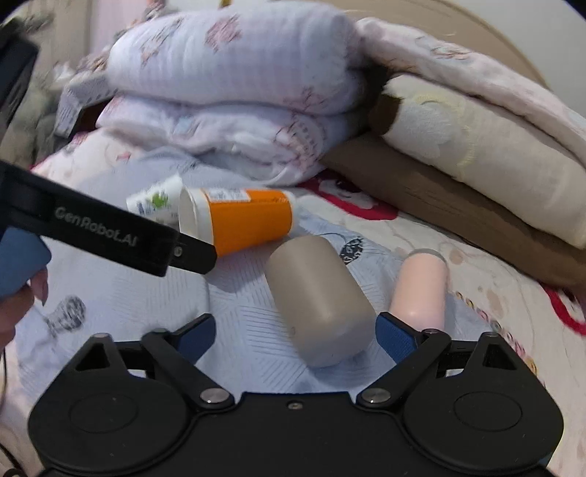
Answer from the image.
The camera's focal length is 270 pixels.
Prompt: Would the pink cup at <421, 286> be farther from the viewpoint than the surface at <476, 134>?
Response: no

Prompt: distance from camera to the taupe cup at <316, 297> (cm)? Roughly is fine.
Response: Approximately 22 centimeters.

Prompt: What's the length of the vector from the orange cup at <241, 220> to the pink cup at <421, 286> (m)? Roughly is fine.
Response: It's about 0.20 meters.

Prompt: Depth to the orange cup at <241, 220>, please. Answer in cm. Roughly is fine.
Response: The depth is 29 centimeters.

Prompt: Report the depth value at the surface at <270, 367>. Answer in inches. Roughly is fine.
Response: Looks like 9 inches.

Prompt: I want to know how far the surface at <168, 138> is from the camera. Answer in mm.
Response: The depth is 503 millimeters.

